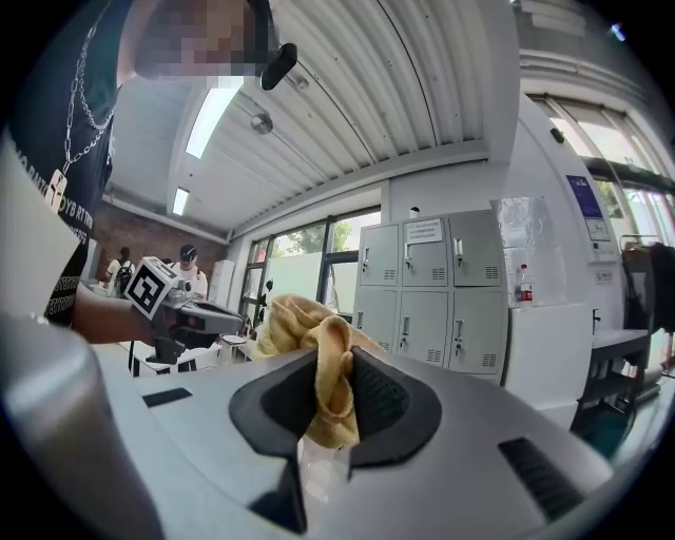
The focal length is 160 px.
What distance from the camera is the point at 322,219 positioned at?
2679 mm

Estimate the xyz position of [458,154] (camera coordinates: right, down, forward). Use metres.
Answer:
(1.200, -1.142, 1.165)

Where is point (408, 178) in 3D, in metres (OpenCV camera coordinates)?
(0.791, -1.010, 1.572)

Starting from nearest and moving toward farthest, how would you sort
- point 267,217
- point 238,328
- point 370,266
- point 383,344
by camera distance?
point 238,328 < point 383,344 < point 370,266 < point 267,217

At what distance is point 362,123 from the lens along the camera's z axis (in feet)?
4.165

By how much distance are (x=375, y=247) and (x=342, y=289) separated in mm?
1270

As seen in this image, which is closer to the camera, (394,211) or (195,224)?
(394,211)

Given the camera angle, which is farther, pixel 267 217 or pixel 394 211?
pixel 267 217

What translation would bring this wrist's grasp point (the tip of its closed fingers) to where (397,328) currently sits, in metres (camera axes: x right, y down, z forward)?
(0.353, 0.304, 0.771)

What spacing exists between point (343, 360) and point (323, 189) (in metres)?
2.414

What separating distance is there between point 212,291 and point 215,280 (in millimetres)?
335

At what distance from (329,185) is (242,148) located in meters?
1.286

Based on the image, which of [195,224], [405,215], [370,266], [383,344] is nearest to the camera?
[383,344]

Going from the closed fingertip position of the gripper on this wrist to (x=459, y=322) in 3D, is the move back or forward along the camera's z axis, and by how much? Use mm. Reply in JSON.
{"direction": "forward", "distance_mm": 585}

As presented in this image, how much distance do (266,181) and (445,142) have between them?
2507 millimetres

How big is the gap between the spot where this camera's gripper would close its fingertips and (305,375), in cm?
3.0

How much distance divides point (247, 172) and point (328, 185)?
1.276m

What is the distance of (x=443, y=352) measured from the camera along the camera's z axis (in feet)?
2.278

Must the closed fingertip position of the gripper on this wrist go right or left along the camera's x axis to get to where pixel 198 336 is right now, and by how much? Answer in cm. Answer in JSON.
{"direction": "left", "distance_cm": 23.8}

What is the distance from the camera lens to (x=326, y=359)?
95 millimetres

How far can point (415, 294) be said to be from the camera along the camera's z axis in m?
0.869

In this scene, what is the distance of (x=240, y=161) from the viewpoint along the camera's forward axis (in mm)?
1793

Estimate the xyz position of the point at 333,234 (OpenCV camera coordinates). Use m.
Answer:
(-0.073, -0.527, 2.452)

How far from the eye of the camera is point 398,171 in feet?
5.166

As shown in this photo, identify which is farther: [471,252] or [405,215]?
[405,215]

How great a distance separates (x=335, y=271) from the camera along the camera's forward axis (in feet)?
7.785

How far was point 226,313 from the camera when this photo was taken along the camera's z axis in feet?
0.811
